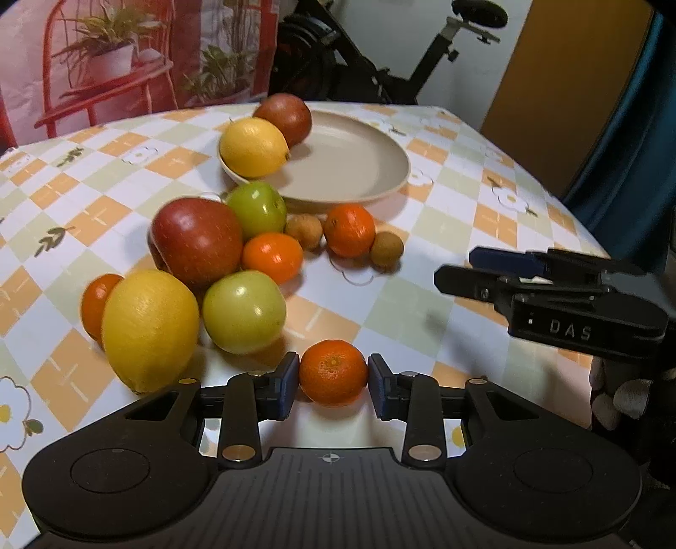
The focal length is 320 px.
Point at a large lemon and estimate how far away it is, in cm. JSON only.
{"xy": [150, 330], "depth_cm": 12.9}
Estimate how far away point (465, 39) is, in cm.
95.1
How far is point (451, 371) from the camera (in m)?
0.20
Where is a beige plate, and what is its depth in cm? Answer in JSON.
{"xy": [372, 168], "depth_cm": 32.4}
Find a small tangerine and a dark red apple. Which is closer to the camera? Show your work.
Small tangerine: pixel (333, 372), depth ≈ 14.0 cm
Dark red apple: pixel (284, 118), depth ≈ 27.6 cm
Comparison: 14.0 < 27.6
Answer: small tangerine
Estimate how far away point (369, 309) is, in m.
0.22
